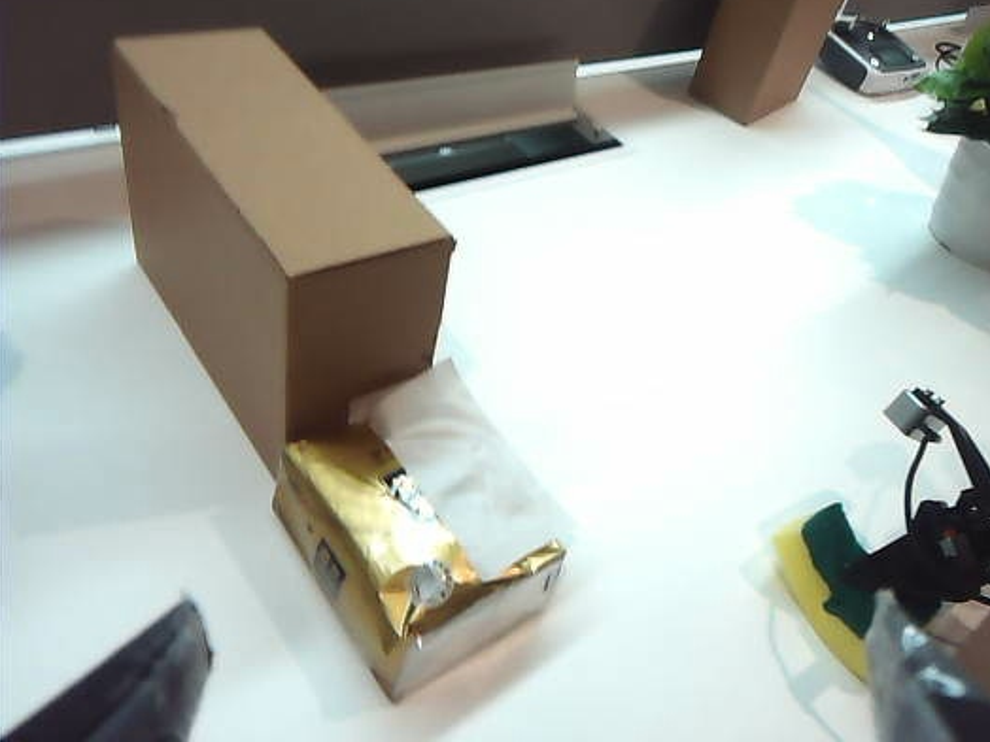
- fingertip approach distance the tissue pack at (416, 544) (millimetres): 252
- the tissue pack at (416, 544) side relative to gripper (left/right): left
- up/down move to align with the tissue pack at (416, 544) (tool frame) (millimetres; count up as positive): -243
